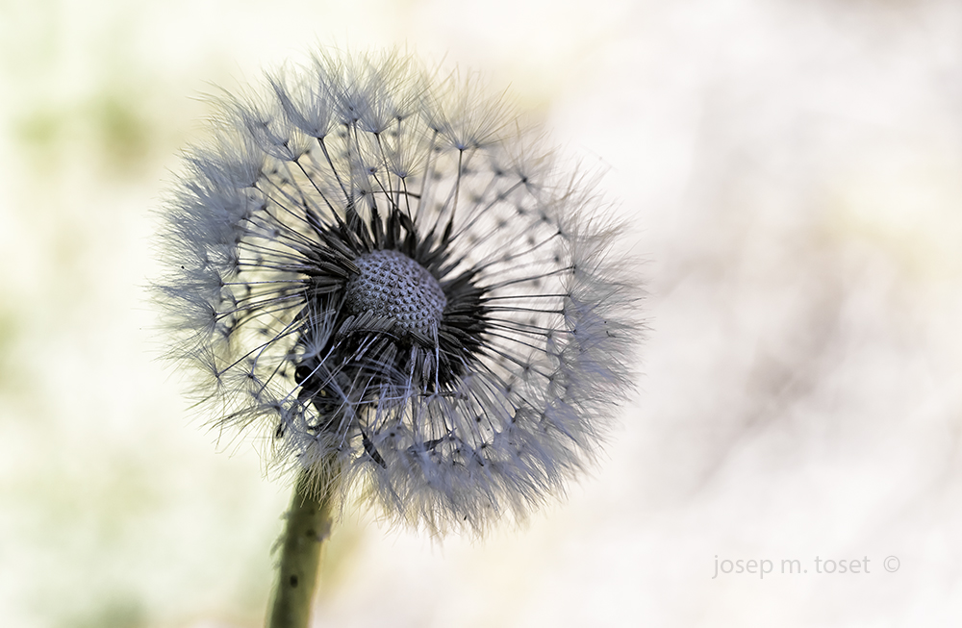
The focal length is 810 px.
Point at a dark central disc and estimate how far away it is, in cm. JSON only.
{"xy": [396, 291], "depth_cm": 7.0}
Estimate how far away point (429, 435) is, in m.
0.07
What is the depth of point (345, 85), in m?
0.07
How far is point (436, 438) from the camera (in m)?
0.07
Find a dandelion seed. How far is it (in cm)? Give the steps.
Pixel: (400, 292)
Edges: (219, 127), (585, 462)
Size in the image = √((585 - 219)² + (462 - 127)²) = 496 px
Actual size ≈ 4.5 cm
Depth = focal length × actual size / size in the image = 810 × 4.5 / 496 = 7.3 cm
